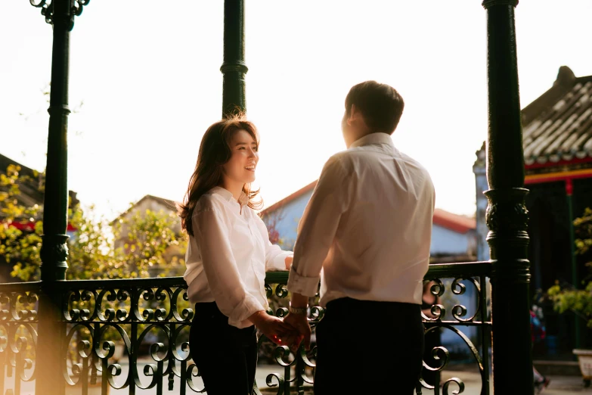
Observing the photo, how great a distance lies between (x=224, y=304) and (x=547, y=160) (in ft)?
33.4

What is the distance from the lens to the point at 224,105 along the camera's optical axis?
370 cm

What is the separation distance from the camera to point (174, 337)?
3646 millimetres

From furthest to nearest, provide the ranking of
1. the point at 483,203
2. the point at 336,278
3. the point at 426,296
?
the point at 483,203 → the point at 426,296 → the point at 336,278

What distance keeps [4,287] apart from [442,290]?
11.6 ft

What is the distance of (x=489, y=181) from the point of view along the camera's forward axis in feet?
9.13

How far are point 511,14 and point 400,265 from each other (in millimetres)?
1514

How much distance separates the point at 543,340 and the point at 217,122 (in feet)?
37.9

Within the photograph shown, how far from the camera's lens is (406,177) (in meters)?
2.02

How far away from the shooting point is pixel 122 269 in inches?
340

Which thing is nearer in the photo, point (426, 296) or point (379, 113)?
point (379, 113)

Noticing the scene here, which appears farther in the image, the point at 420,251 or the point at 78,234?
the point at 78,234

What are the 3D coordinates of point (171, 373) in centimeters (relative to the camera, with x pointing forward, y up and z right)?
(363, -105, -74)

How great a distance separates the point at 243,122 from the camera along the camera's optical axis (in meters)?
2.52

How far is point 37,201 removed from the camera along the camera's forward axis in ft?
48.7

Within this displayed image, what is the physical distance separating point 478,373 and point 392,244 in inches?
477

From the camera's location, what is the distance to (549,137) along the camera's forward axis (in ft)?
38.8

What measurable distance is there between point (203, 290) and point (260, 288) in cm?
23

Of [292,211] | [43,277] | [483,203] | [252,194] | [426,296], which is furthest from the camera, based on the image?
[292,211]

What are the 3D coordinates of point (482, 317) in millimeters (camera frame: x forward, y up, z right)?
(2785, -549, 856)

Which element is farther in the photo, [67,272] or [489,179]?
[67,272]

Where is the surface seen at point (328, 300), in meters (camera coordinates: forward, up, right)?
(2.04, -0.35, 0.11)

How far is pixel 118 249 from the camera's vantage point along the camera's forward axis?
28.4ft
